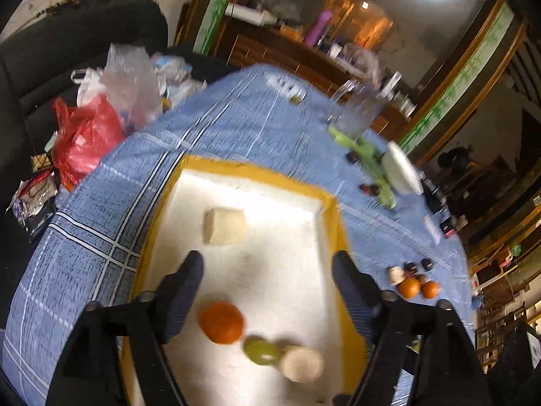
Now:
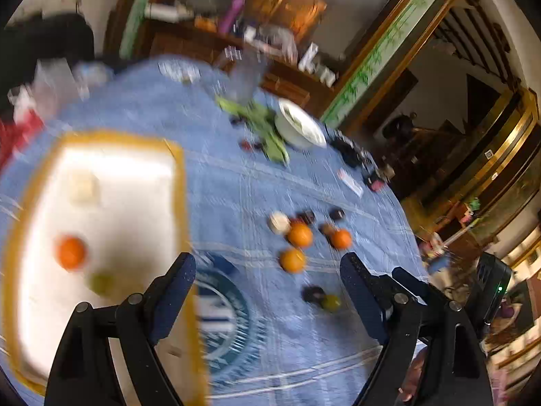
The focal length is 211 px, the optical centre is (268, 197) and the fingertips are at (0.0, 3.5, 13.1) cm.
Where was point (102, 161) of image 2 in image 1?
[237, 195]
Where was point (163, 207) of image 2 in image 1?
[312, 260]
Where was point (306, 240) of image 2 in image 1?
[414, 293]
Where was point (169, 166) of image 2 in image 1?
[314, 213]
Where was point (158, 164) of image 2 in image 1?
[302, 209]
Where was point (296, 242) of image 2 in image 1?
[406, 295]
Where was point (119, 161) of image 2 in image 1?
[260, 200]
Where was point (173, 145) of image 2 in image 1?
[327, 195]
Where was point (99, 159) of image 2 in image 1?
[234, 194]
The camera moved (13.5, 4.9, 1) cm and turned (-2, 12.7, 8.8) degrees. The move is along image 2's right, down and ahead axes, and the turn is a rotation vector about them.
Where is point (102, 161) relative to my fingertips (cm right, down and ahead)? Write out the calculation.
In image 1: (237, 195)
Lens distortion: too large to triangulate
Depth by eye ≈ 21.0 cm
Right of the camera ≈ -21.7 cm
Down from the camera ≈ -4.7 cm
Offset = (right, down, depth) - fingertips = (-21.7, -4.7, 21.0) - (0.0, 3.5, 13.1) = (-21.7, -8.2, 7.9) cm
Would the fingertips close on that exact spot? no
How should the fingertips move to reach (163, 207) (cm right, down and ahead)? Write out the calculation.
In image 1: (312, 260)
Lens distortion: too large to triangulate
Depth by eye ≈ 23.1 cm
Right of the camera ≈ -12.6 cm
Down from the camera ≈ 1.2 cm
Offset = (right, down, depth) - fingertips = (-12.6, 1.2, 23.1) - (0.0, 3.5, 13.1) = (-12.6, -2.3, 10.0) cm
Would the fingertips close on that exact spot? no
